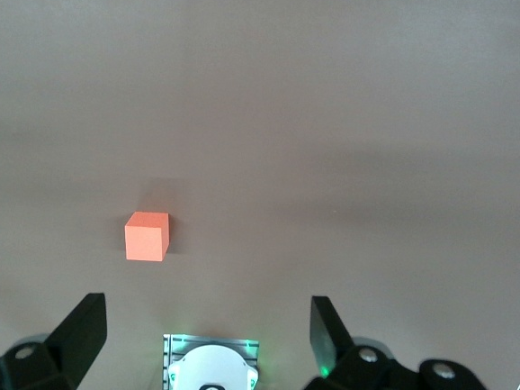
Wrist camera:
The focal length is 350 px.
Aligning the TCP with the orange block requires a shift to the left.
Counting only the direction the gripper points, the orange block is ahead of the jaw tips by 40.1 cm.
